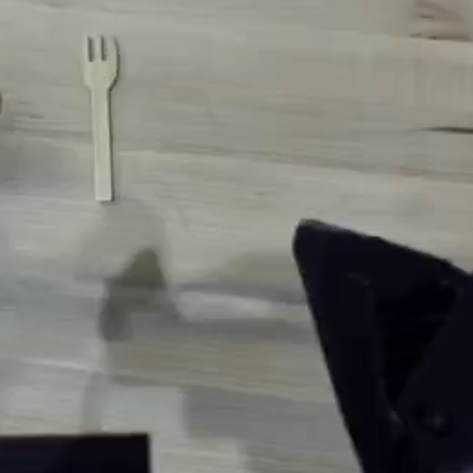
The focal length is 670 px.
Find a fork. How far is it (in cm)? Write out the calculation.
Position in the image: (102, 137)
Opposite edges: (100, 35), (100, 201)
Size in the image = 201 - 35 = 166 px
Physical size ≈ 11.1 cm
Distance from the camera = focal length · physical size / size in the image = 670 · 11.1 / 166 = 44.8 cm
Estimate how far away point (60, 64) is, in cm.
44.4
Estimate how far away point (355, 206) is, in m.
0.42
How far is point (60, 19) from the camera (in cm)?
44.8
